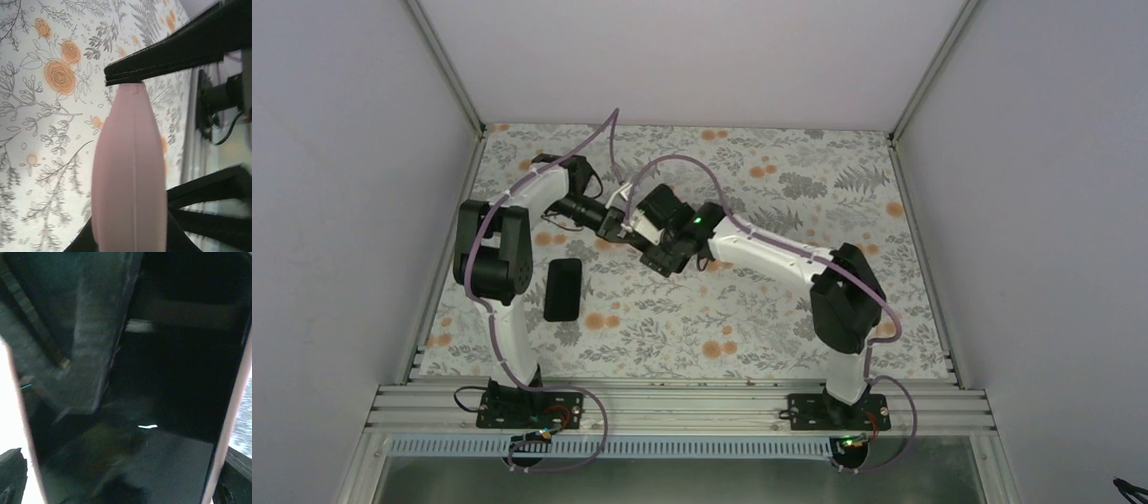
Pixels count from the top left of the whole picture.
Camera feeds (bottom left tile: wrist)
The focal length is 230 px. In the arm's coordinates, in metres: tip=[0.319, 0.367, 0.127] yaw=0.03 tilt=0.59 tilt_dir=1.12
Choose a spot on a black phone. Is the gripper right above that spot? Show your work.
Black phone: pixel (165, 357)
Where the gripper would land: (85, 426)
Offset right in the picture ≈ 0.009 m
Offset up in the picture ≈ 0.040 m
Picture right, in the arm's axes = (cos(yaw), sin(yaw)) = (cos(0.03), sin(0.03)) = (1.000, 0.030)
Picture up, in the arm's axes = (-sin(yaw), cos(yaw)) = (-0.030, 1.000)
Move = offset right * picture right + offset up * picture up = 0.009 * (1.000, 0.030) + 0.040 * (-0.030, 1.000) = (0.008, 0.040) m
New position = tip + move = (0.319, 0.367) + (0.008, 0.040) = (0.327, 0.407) m
Distance to move = sqrt(0.008^2 + 0.040^2) = 0.041 m
Lined up (within 0.02 m)? 0.041 >= 0.02, so no
